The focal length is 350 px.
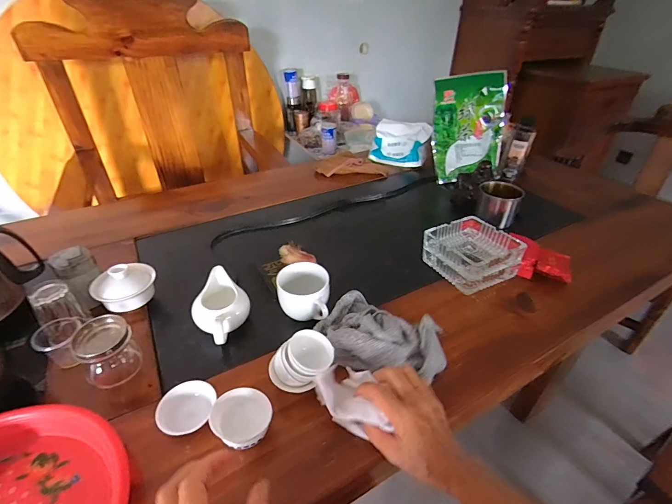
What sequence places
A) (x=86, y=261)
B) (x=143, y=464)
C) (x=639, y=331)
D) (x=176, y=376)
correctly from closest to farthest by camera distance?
1. (x=143, y=464)
2. (x=176, y=376)
3. (x=86, y=261)
4. (x=639, y=331)

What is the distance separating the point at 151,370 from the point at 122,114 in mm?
1372

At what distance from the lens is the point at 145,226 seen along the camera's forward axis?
0.733 m

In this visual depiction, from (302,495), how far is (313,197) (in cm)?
61.1

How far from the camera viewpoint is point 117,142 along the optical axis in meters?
1.476

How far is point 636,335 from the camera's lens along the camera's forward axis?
137.3 centimetres

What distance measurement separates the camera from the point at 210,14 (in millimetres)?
1382

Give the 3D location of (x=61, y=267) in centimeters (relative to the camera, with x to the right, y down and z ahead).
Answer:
(-39.6, 2.3, 50.1)

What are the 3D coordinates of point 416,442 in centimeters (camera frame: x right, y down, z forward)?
(7.9, 18.8, 34.3)

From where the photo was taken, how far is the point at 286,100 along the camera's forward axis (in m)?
1.682

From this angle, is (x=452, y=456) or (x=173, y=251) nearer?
(x=452, y=456)

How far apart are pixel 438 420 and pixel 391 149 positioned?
80.1 centimetres

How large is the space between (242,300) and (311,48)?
5.457 ft

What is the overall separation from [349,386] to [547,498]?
3.480 feet

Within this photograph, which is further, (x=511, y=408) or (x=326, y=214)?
(x=511, y=408)

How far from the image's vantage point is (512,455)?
43.33 inches

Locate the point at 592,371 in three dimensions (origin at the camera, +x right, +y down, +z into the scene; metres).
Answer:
(0.848, 0.396, 1.146)

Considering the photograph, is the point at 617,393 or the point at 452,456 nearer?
the point at 452,456

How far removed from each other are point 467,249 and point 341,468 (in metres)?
0.417

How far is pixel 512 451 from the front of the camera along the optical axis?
1107mm

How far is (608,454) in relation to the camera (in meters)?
1.099

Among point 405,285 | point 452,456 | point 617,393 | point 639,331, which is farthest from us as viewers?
point 639,331

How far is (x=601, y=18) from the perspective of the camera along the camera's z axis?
1.634 metres
